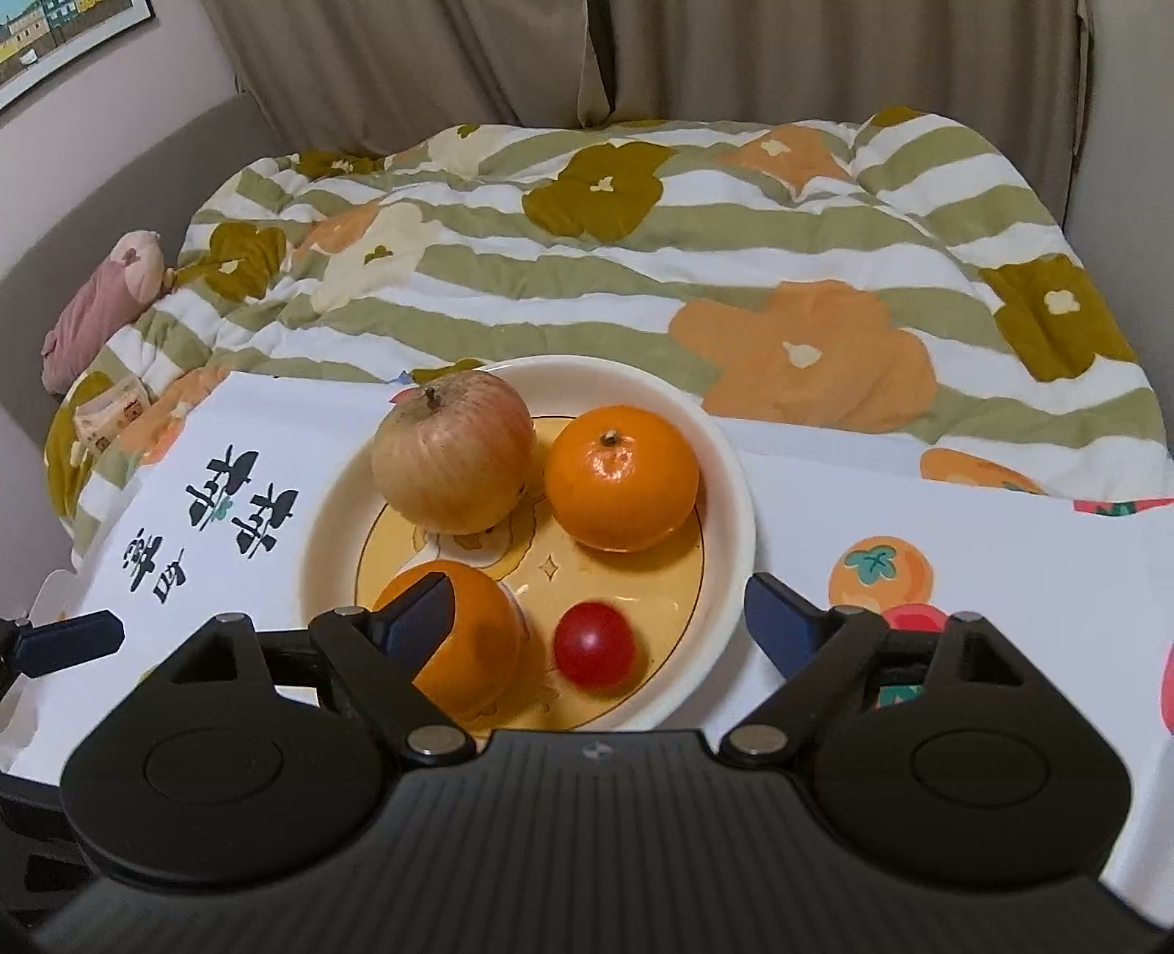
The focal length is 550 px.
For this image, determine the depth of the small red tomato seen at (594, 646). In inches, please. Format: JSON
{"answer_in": 7.2}
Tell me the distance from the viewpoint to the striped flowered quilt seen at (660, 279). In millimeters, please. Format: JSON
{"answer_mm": 660}
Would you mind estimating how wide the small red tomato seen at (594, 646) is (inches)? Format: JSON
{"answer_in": 1.2}
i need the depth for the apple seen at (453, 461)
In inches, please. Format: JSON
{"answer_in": 8.2}
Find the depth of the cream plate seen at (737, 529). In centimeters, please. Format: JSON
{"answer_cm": 19.6}
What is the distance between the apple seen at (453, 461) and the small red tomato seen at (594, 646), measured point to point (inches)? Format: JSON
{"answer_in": 3.5}
